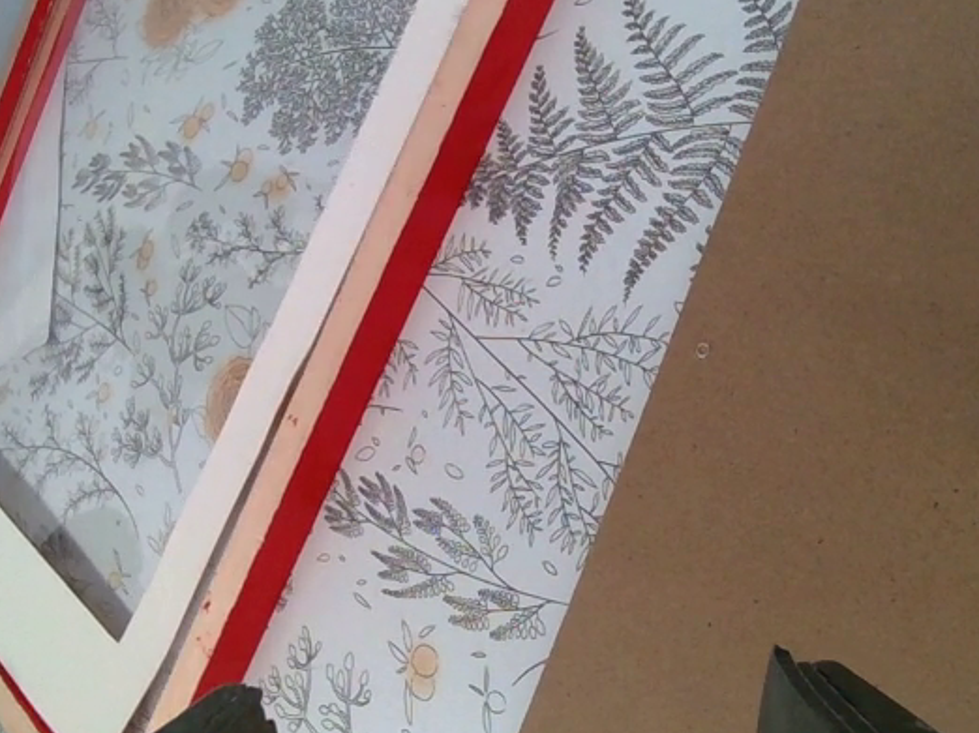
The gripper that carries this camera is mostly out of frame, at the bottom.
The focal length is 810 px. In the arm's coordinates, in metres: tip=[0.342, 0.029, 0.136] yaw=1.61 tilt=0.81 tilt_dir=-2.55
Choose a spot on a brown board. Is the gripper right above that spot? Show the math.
Brown board: at (953, 492)
Where the gripper would land: (771, 673)
Offset right in the image ≈ 0.046 m
Offset up in the image ≈ 0.040 m
Image right, in the arm's axes = (cos(yaw), sin(yaw)) = (cos(1.61), sin(1.61)) = (-0.039, 0.999)
Image up, in the arm's axes = (-sin(yaw), cos(yaw)) = (-0.999, -0.039)
Move = offset right * image right + offset up * image up = 0.046 * (-0.039, 0.999) + 0.040 * (-0.999, -0.039) = (-0.042, 0.044) m
New position = tip + move = (0.342, 0.029) + (-0.042, 0.044) = (0.300, 0.073) m
Distance to move = sqrt((-0.042)^2 + 0.044^2) = 0.061 m
Lined up (within 0.02 m)? 0.061 >= 0.02, so no
